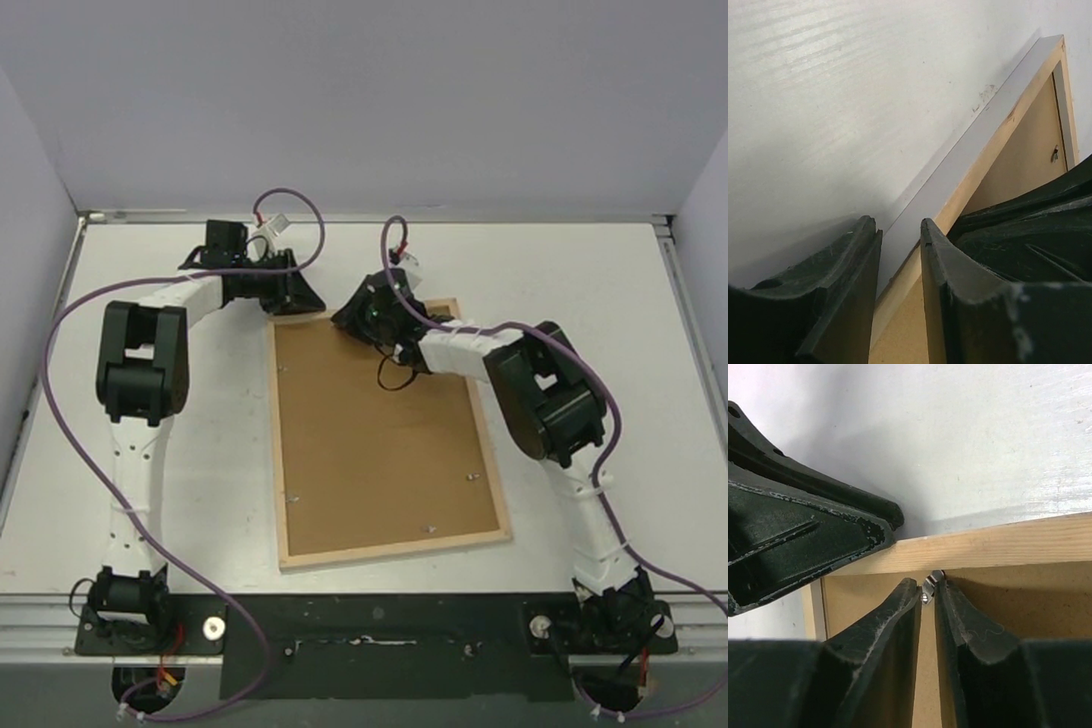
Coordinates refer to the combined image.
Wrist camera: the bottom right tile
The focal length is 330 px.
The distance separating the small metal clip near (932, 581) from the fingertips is 0.3 centimeters.
